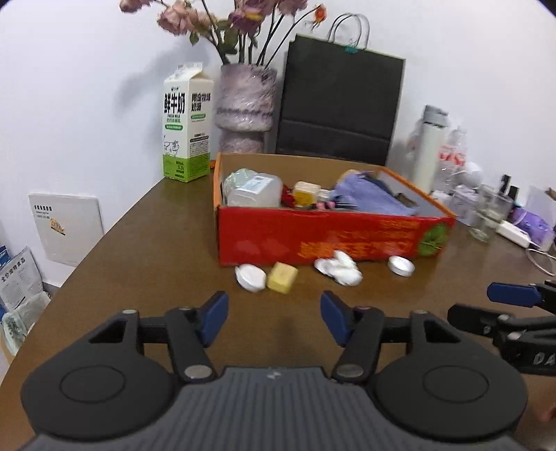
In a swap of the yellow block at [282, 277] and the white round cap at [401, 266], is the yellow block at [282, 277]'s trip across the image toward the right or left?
right
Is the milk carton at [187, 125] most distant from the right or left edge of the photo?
right
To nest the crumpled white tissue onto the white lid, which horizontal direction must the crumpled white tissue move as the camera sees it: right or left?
left
